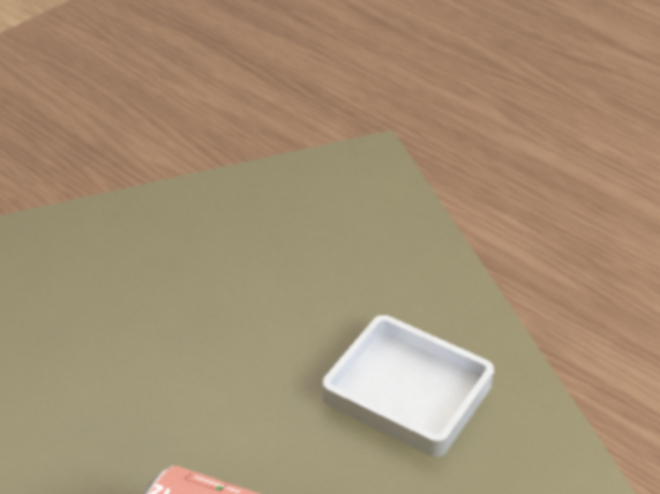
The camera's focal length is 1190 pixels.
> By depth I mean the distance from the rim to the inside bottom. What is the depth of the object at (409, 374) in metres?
0.011 metres
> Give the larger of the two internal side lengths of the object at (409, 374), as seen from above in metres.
0.068 metres
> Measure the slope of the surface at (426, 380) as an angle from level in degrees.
0°
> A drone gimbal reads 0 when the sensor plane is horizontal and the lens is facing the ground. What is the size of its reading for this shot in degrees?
48°
